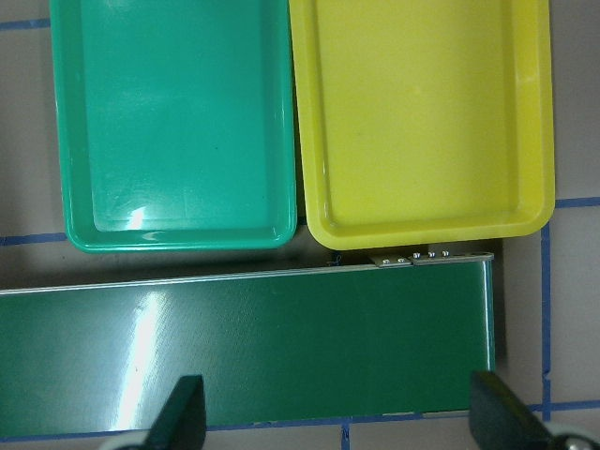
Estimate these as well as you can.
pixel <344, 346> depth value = 0.436 metres.
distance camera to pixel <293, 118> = 0.474 metres.
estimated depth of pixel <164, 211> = 0.494 metres.
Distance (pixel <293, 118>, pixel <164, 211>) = 0.179 metres.
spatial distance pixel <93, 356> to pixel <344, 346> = 0.255 metres.
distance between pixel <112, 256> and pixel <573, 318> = 0.536 metres.
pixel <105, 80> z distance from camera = 0.481 metres.
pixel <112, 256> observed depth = 0.502 metres.
